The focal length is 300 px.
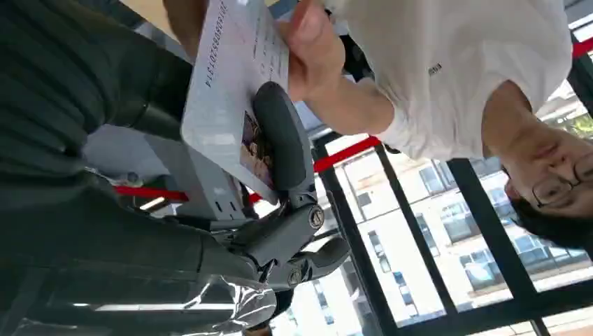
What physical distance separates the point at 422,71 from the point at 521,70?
214 millimetres

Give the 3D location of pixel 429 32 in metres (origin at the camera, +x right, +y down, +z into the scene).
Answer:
(0.282, -0.294, 0.641)

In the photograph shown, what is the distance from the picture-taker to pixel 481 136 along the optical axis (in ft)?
2.330

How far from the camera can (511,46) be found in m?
0.648

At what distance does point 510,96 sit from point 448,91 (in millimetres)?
132

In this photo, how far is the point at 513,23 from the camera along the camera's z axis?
2.081ft

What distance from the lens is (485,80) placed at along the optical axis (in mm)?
660

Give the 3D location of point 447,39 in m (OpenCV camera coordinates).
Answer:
(0.325, -0.283, 0.650)

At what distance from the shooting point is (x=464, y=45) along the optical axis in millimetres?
654

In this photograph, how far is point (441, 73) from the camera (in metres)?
0.681

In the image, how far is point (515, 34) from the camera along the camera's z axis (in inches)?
25.26

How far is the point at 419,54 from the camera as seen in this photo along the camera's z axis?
2.162 ft

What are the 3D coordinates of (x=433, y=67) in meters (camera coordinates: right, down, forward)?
(0.307, -0.231, 0.677)

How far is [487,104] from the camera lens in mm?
688
